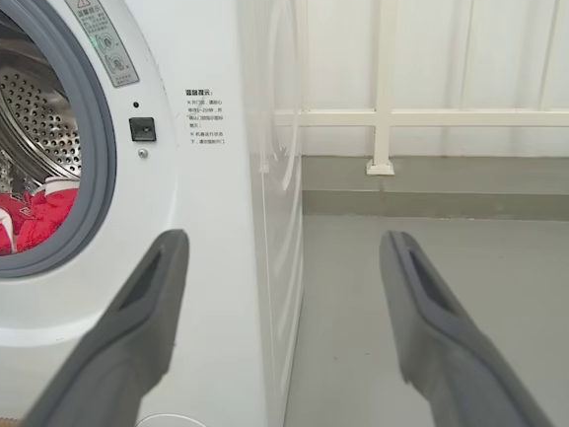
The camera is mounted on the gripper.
Can you tell how far the spot at x=25, y=27 is from the camera?
=> roughly 369 millimeters
Quick one: the spot at x=88, y=40 or the spot at x=541, y=165, which is farther out from the camera?
=> the spot at x=541, y=165
Is the spot at x=540, y=260 in excess of 480 millimeters from the lens? Yes or no?
=> yes
How far from the camera would you say the spot at x=106, y=1 is?
=> roughly 354 millimeters
From the spot at x=540, y=260, how far is the spot at x=25, y=27?
=> roughly 980 millimeters
What's the distance to the spot at x=106, y=121 from the camera position?
=> roughly 408 millimeters
Judge whether the spot at x=539, y=176 lies more than 900 millimeters away from the camera. Yes or no?
=> yes
